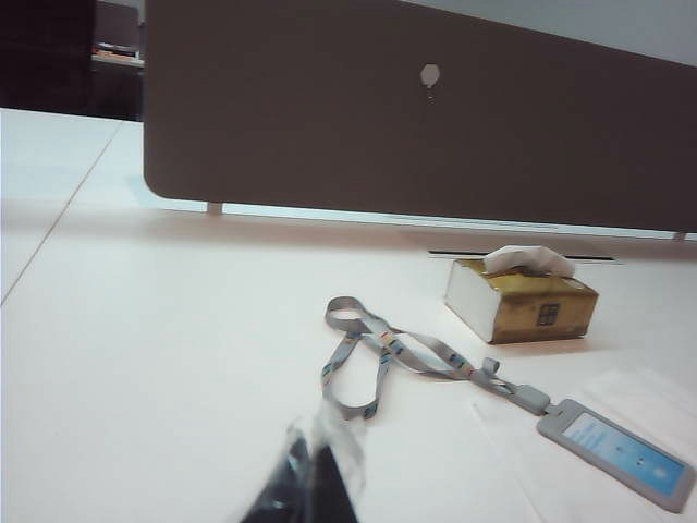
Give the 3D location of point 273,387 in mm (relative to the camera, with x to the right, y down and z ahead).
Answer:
(-69, 103, 408)

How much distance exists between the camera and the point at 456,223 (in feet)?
3.11

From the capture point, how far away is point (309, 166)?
77.6cm

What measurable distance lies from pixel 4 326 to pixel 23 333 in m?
0.02

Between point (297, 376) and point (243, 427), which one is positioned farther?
point (297, 376)

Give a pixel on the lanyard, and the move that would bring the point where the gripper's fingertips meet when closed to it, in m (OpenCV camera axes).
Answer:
(381, 354), offset (0.032, 0.050, 0.376)

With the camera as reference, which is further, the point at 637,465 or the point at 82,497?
the point at 637,465

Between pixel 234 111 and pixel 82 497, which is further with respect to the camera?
pixel 234 111

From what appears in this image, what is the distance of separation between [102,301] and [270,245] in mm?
250

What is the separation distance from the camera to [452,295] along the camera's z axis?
1.956 feet

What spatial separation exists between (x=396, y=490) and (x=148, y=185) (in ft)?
1.90

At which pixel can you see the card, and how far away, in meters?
(616, 454), 0.391 meters

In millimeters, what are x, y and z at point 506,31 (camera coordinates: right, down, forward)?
(232, -361, 775)

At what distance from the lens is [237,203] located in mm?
770

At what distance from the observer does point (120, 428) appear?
341 mm

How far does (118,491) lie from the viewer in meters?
0.29

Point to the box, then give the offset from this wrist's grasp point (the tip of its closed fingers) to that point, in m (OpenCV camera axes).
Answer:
(524, 307), offset (0.187, 0.010, 0.434)

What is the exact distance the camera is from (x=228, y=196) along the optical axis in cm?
76.1

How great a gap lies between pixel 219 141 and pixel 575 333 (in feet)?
1.78

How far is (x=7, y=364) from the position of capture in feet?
1.25
